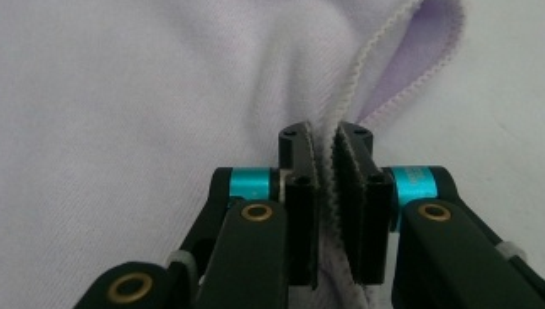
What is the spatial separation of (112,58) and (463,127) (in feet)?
0.43

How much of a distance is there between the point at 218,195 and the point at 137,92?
0.241 ft

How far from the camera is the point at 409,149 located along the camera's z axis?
0.11 m

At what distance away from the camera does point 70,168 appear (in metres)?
0.13

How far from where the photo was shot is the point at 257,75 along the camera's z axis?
0.13 metres

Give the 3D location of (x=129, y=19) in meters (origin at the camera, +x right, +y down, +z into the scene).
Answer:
(-0.060, -0.057, 0.153)

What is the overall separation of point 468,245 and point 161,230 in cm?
8.4

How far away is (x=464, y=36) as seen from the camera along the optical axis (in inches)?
4.80

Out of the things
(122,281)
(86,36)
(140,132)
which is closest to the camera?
(122,281)

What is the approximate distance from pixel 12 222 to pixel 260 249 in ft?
0.33

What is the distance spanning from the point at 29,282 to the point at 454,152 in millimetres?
133

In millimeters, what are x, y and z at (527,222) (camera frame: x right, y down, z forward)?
(71, 19, 99)

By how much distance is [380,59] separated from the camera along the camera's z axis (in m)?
0.11

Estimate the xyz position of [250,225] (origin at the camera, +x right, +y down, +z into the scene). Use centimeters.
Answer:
(-0.4, 1.3, 6.7)

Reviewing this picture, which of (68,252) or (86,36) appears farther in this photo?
(86,36)

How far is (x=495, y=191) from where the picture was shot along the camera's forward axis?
0.341 feet

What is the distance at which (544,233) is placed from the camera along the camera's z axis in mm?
97

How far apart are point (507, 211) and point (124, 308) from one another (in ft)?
0.33

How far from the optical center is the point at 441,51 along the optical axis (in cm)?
11.3

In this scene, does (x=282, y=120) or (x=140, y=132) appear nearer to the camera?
(x=282, y=120)

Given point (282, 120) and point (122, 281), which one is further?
point (282, 120)

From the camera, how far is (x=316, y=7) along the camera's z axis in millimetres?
128

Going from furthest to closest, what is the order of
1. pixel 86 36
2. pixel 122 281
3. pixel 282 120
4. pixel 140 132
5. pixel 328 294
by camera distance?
pixel 86 36 > pixel 140 132 > pixel 282 120 > pixel 328 294 > pixel 122 281
